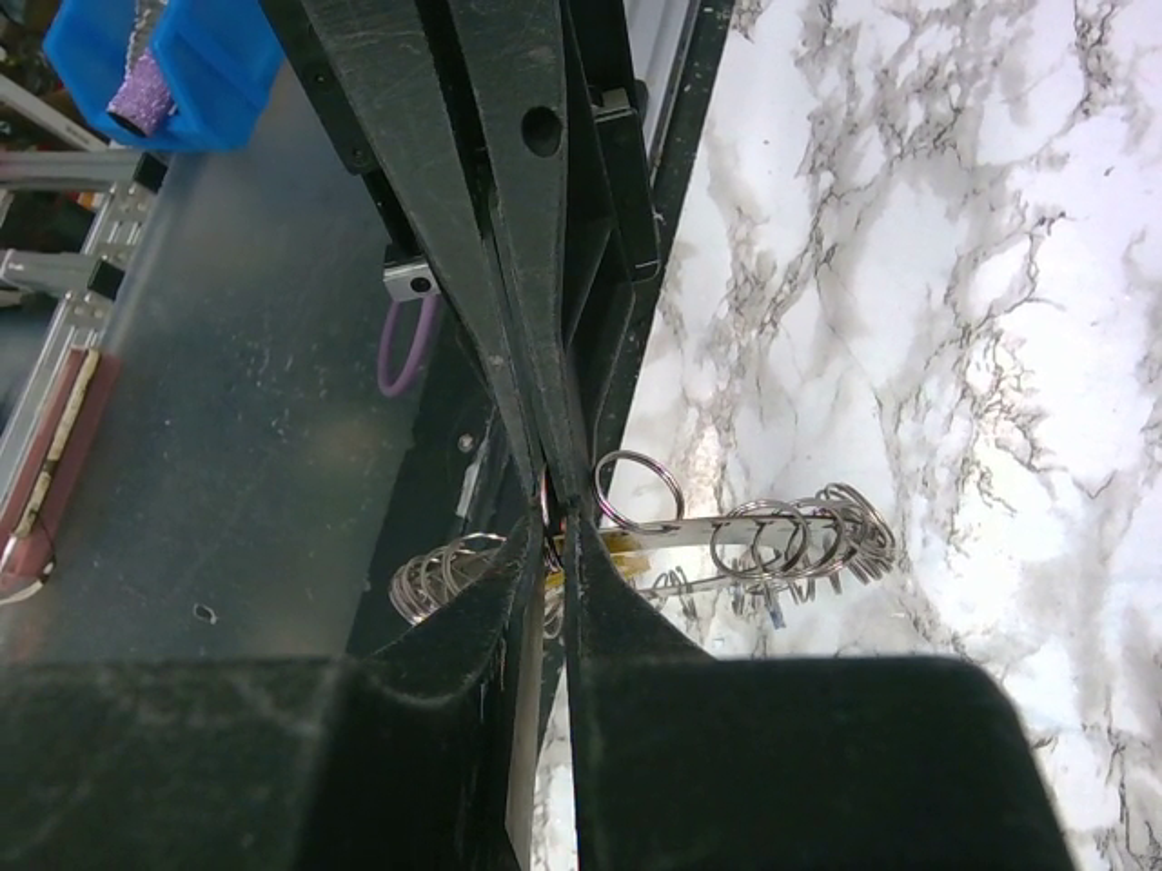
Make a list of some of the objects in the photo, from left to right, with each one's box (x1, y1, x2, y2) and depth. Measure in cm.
metal strip: [0, 76, 109, 152], 162.4 cm
metal strip: [0, 149, 143, 192], 71.9 cm
metal strip: [0, 183, 153, 504], 67.4 cm
metal strip: [0, 250, 100, 298], 67.6 cm
blue plastic bin: [44, 0, 283, 151], 60.9 cm
purple glittery object: [107, 51, 174, 136], 59.2 cm

